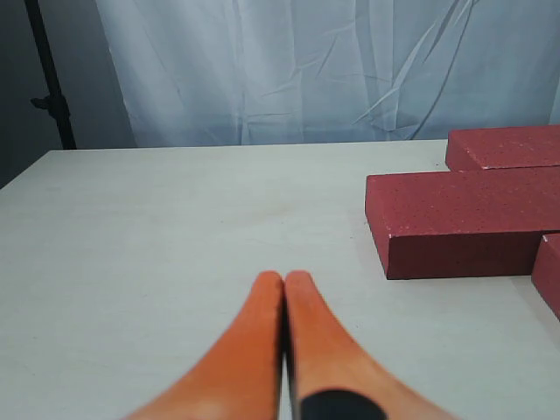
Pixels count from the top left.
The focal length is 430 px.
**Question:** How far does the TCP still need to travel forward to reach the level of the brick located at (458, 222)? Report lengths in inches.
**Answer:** The forward offset of the brick located at (458, 222) from the gripper's fingertips along the gripper's axis is 10.0 inches.

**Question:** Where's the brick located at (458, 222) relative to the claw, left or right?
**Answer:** Compared with the jaws, the brick located at (458, 222) is off to the right.

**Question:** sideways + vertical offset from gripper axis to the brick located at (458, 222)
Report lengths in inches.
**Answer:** The sideways and vertical offset from the gripper's axis to the brick located at (458, 222) is 6.3 inches to the right and 3.6 inches down.

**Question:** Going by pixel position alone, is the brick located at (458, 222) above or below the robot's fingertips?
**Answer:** In the image, the brick located at (458, 222) is above the robot's fingertips.

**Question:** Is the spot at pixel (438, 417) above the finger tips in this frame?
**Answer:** No.

